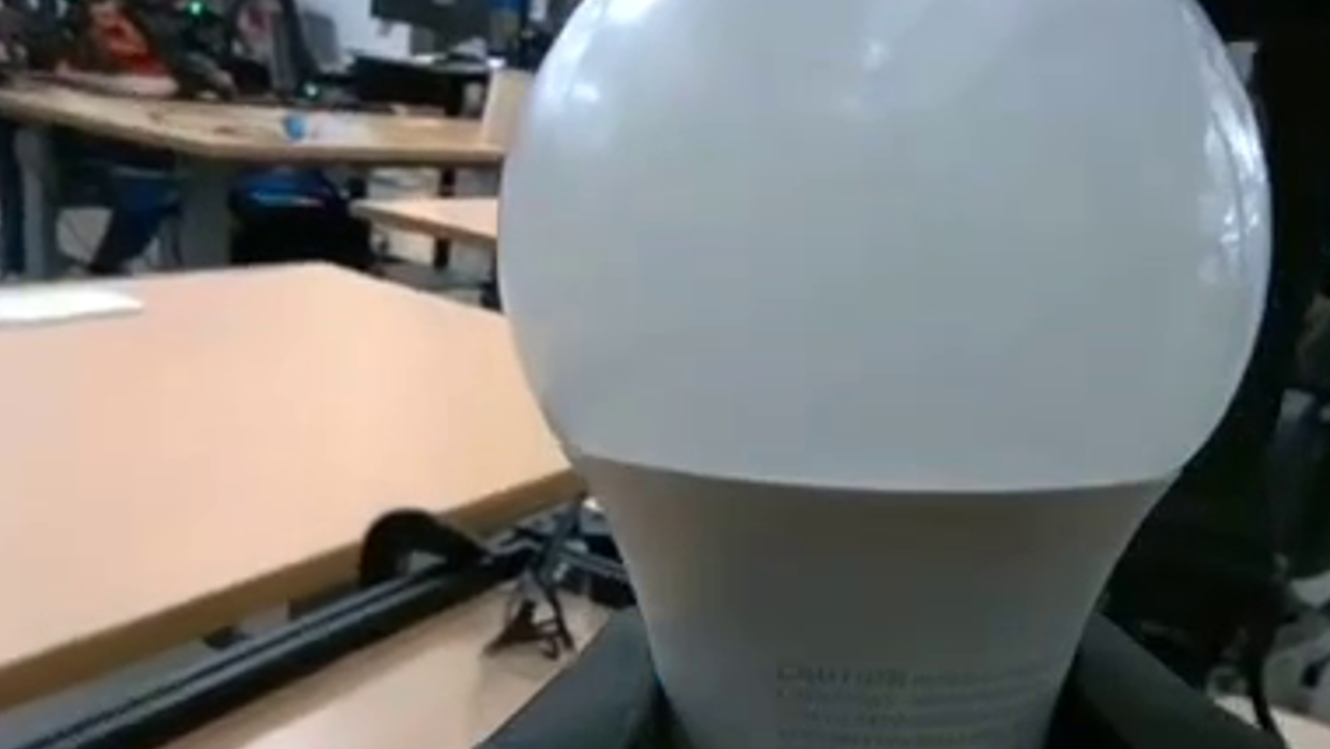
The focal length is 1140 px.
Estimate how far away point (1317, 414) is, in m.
1.823
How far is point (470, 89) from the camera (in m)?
3.710
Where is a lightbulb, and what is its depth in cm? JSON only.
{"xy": [883, 208], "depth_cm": 6.9}
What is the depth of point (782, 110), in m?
0.070
